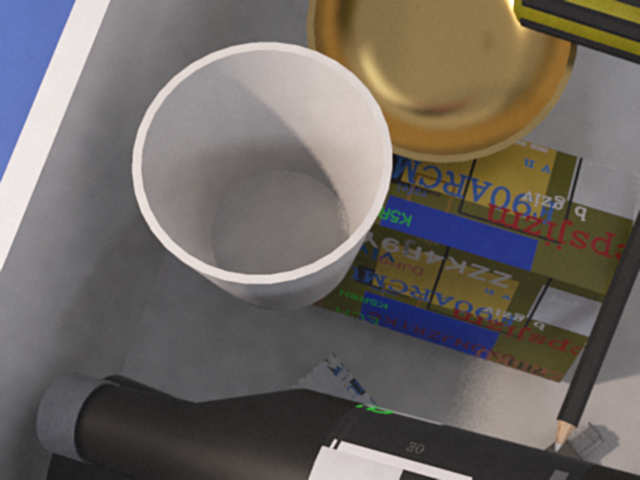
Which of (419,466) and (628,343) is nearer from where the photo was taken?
(419,466)

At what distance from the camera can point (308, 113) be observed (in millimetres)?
447

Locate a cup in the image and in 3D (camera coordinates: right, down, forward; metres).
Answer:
(264, 171), at (-0.023, -0.029, 0.489)

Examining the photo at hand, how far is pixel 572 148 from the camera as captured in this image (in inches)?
23.96

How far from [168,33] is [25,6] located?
0.192 metres

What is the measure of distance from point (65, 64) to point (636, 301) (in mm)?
327

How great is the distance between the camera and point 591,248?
0.488 m

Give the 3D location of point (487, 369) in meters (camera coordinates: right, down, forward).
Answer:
(0.084, 0.065, 0.580)

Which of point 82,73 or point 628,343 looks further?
point 628,343

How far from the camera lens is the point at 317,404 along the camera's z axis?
0.365 metres

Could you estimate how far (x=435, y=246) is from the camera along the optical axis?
1.600 ft

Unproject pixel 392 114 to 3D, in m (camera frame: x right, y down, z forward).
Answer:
(0.032, -0.055, 0.509)

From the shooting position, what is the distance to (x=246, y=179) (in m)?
0.489

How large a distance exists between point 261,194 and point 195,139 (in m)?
0.053

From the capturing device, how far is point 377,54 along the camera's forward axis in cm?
51.6

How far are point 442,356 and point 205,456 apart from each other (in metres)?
0.236

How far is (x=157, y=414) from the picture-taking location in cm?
39.1

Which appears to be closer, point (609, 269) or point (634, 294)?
point (609, 269)
